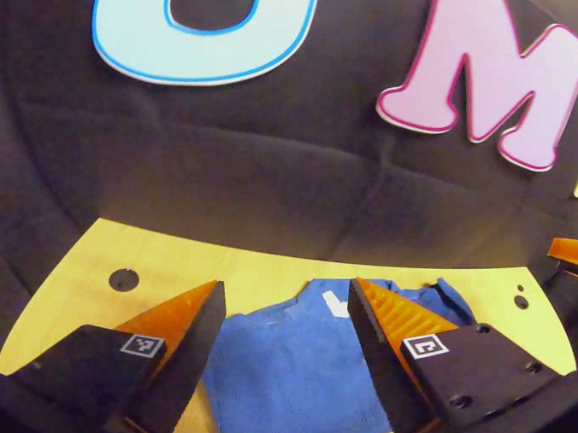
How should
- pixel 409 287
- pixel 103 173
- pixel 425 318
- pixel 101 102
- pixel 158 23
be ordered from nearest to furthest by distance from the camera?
pixel 425 318, pixel 158 23, pixel 101 102, pixel 103 173, pixel 409 287

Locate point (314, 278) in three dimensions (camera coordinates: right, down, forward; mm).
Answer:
(43, 122, 457)

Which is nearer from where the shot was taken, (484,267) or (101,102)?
(101,102)

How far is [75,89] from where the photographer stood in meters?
0.278

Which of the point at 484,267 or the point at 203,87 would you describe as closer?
the point at 203,87

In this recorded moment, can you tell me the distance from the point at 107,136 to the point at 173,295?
1.006 feet

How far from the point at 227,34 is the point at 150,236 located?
16.94 inches

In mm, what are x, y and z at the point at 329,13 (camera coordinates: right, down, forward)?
(48, -257, 224)

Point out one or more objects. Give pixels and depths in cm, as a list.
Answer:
- wooden table (80, 287): 35.5 cm

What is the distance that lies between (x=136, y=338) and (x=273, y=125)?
0.316 meters

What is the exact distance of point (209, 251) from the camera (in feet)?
1.621

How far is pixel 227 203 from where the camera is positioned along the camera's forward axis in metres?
0.432

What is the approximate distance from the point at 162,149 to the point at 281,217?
22.5 cm

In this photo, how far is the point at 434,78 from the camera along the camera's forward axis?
0.859 ft

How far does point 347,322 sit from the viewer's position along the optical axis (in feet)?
1.257

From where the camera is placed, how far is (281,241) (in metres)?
0.492

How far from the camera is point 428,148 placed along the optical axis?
0.342 m

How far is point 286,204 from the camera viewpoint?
16.88 inches
